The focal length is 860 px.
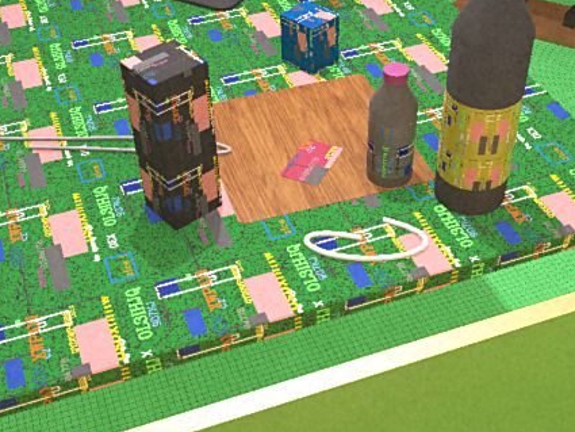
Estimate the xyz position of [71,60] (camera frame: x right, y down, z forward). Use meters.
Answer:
(-0.339, -0.244, 1.342)

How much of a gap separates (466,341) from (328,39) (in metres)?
0.64

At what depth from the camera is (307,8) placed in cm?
127.9

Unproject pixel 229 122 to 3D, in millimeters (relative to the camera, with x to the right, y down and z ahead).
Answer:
(-82, -131, 1205)

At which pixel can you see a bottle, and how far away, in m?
[485, 92], 0.929 m

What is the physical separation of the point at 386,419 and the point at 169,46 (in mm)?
467

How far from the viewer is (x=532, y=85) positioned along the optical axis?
4.111ft

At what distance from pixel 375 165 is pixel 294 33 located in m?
0.30

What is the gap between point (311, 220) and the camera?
1048 mm

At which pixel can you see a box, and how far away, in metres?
(310, 37), 1.247 metres

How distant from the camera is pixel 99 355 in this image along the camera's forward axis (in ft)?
2.95

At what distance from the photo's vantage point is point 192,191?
1.02 metres

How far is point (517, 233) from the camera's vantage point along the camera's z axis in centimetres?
102.0

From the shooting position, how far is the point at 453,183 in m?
1.02

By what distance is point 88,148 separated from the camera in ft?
3.81
